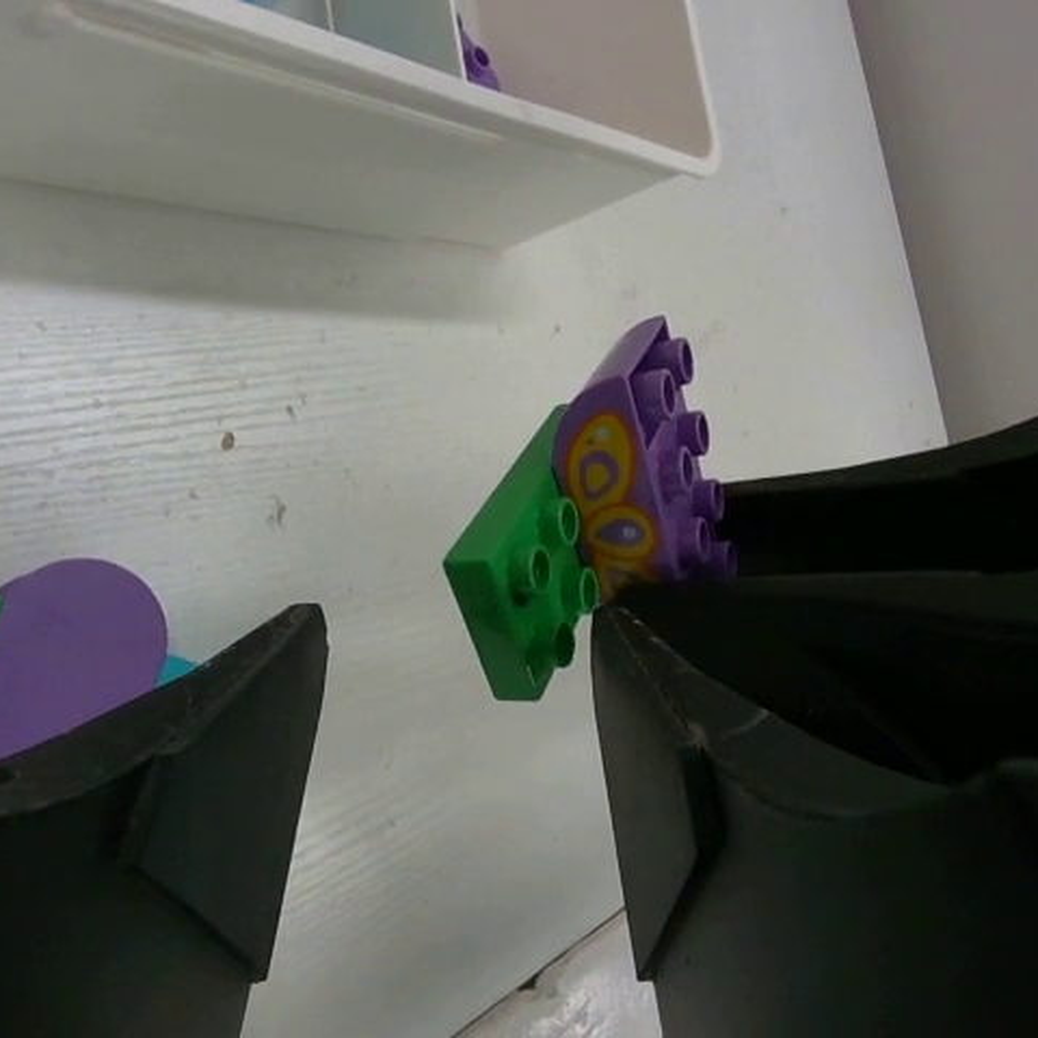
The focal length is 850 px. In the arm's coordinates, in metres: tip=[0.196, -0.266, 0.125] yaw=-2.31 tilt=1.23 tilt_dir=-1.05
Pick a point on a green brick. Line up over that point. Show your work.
Green brick: pixel (524, 589)
Spot straight below the gripper: (469, 623)
Offset right in the image: about 0.004 m
Offset up in the image: about 0.005 m
Image right, in the arm's axes = (cos(yaw), sin(yaw)) = (cos(-2.31), sin(-2.31)) = (-0.674, -0.739)
Image up, in the arm's axes = (-sin(yaw), cos(yaw)) = (0.739, -0.674)
Move = offset right * image right + offset up * image up = 0.004 * (-0.674, -0.739) + 0.005 * (0.739, -0.674) = (0.001, -0.006) m
New position = tip + move = (0.196, -0.266) + (0.001, -0.006) = (0.197, -0.272) m
Length of the move = sqrt(0.001^2 + (-0.006)^2) = 0.006 m
Already lined up (within 0.02 m)? 0.006 < 0.02, so yes
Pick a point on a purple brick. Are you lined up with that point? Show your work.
Purple brick: pixel (630, 442)
Spot straight below the gripper: (469, 623)
Offset right in the image: about 0.021 m
Offset up in the image: about 0.033 m
Image right, in the arm's axes = (cos(yaw), sin(yaw)) = (cos(-2.31), sin(-2.31)) = (-0.674, -0.739)
Image up, in the arm's axes = (-sin(yaw), cos(yaw)) = (0.739, -0.674)
Move = offset right * image right + offset up * image up = 0.021 * (-0.674, -0.739) + 0.033 * (0.739, -0.674) = (0.010, -0.038) m
New position = tip + move = (0.196, -0.266) + (0.010, -0.038) = (0.206, -0.304) m
Length of the move = sqrt(0.010^2 + (-0.038)^2) = 0.039 m
Lined up (within 0.02 m)? 0.039 >= 0.02, so no
